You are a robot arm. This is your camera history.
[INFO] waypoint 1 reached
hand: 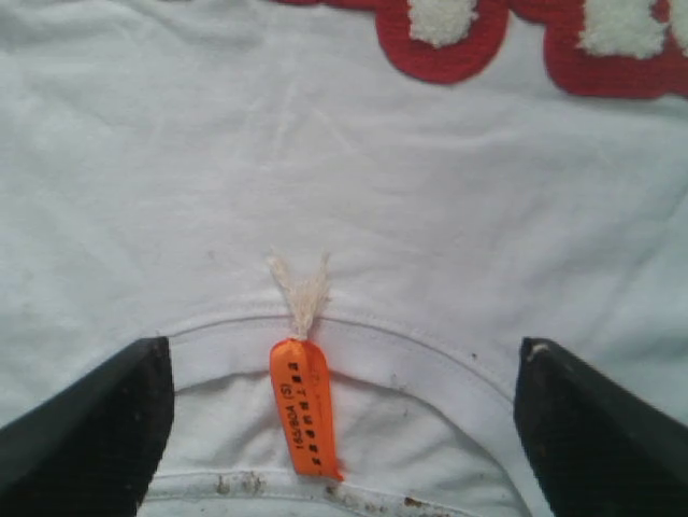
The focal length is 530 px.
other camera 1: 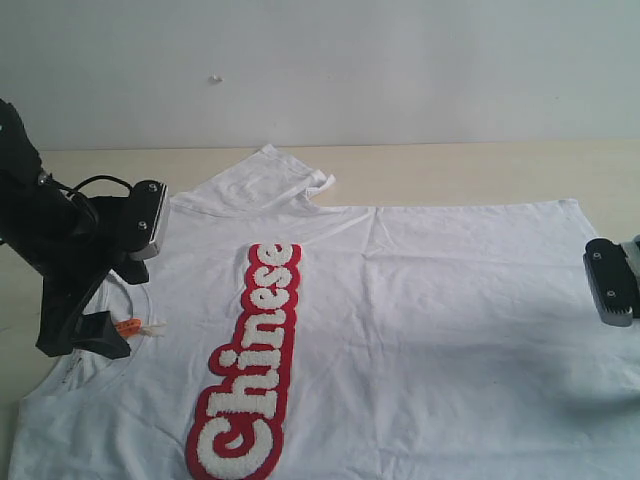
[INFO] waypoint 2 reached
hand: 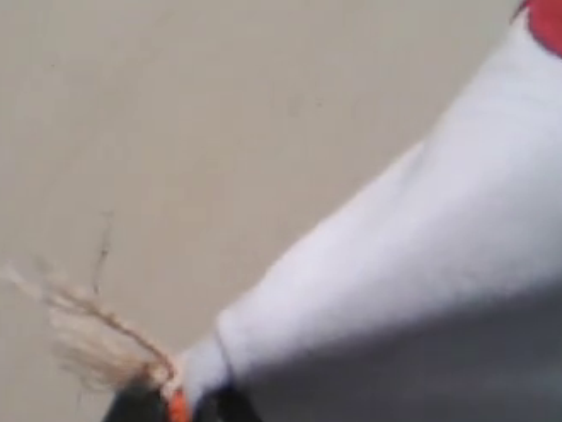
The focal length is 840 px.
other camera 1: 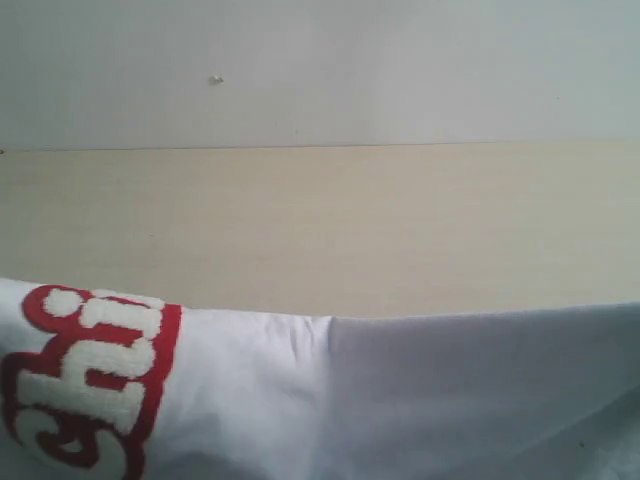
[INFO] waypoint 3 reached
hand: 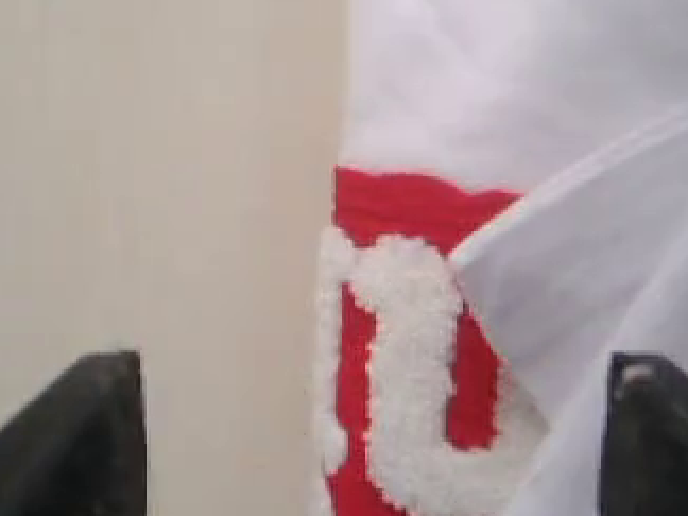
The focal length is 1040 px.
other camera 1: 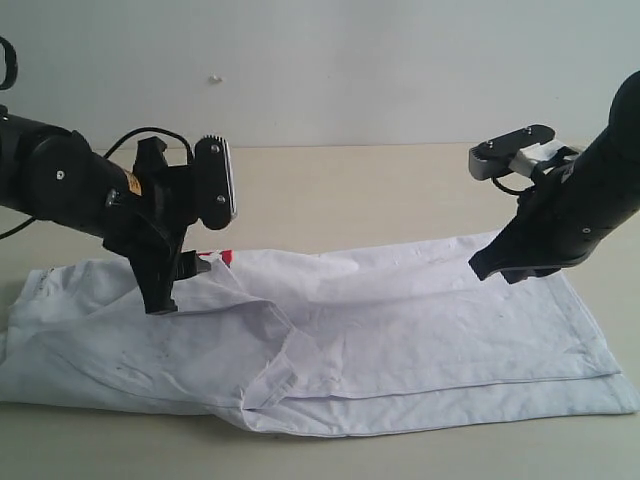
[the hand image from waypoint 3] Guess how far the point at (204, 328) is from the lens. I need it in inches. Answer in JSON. {"estimate_in": 10.0}
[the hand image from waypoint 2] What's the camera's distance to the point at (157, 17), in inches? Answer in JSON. {"estimate_in": 19.0}
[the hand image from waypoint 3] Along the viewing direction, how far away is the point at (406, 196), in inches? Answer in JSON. {"estimate_in": 7.8}
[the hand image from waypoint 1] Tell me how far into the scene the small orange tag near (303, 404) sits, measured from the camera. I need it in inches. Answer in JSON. {"estimate_in": 6.6}
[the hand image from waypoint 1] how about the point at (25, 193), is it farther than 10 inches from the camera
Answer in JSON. {"estimate": false}
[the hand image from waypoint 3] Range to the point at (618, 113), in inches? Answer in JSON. {"estimate_in": 7.0}
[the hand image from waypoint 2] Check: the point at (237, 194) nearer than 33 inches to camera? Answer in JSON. {"estimate": true}
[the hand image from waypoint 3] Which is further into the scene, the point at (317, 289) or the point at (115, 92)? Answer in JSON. {"estimate": "point at (115, 92)"}
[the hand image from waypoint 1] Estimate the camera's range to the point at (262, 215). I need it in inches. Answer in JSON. {"estimate_in": 6.8}
